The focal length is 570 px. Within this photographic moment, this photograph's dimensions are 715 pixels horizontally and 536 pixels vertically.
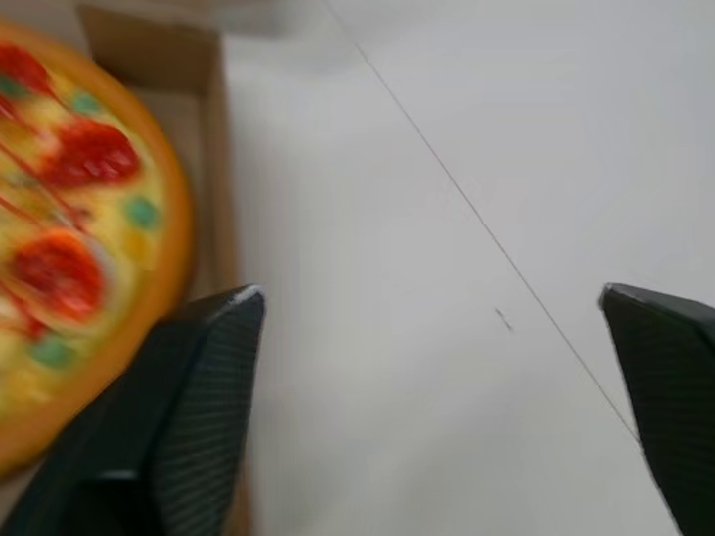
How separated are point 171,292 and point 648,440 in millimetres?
148

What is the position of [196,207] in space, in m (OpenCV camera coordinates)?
(-0.063, -0.024, 0.226)

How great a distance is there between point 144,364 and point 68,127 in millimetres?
156

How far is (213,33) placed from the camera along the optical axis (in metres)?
0.22

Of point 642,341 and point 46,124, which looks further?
point 46,124

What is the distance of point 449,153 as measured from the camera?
291 mm

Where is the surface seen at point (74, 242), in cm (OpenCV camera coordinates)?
(-8.7, -0.8, 17.9)

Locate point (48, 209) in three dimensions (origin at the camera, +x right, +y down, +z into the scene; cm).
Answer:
(-9.7, -1.9, 18.2)

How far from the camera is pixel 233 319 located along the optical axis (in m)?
0.09

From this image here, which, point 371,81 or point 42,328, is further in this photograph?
point 371,81

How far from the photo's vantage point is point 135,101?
21.0cm

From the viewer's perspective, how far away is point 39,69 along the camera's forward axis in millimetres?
201

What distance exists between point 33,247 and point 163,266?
0.121 feet

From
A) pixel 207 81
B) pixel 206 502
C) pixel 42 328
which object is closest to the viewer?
pixel 206 502

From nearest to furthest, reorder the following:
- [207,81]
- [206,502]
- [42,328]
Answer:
[206,502]
[42,328]
[207,81]

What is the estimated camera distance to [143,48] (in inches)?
8.85

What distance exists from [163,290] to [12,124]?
0.08 meters

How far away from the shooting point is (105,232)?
7.25 inches

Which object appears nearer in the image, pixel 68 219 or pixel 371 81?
pixel 68 219

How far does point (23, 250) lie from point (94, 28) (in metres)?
0.10

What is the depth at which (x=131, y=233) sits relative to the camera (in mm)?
186

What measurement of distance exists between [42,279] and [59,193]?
3.1 centimetres

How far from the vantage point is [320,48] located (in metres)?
0.29
